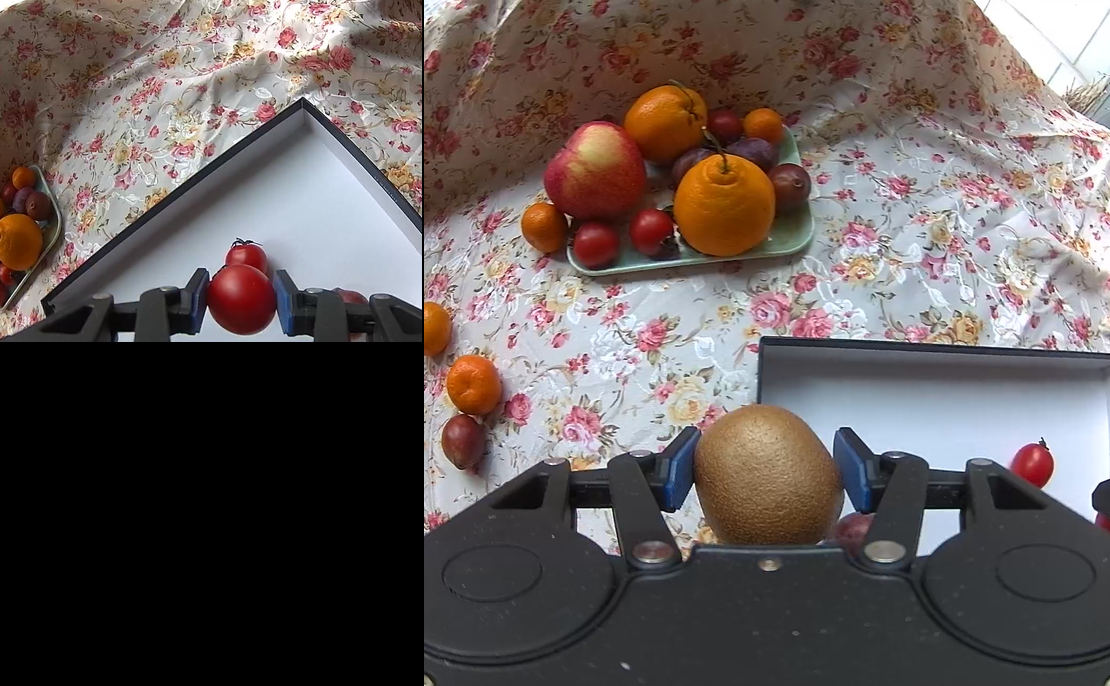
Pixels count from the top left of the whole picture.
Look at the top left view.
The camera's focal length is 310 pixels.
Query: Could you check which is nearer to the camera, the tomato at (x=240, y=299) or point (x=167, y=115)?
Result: The tomato at (x=240, y=299).
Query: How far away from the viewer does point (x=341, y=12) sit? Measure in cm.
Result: 26.4 centimetres.
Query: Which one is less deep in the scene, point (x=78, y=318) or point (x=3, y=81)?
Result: Point (x=78, y=318).
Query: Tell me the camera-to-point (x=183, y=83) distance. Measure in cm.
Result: 34.8 centimetres.
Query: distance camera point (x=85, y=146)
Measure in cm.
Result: 39.5 centimetres.
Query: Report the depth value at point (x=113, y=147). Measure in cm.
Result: 36.7 centimetres.
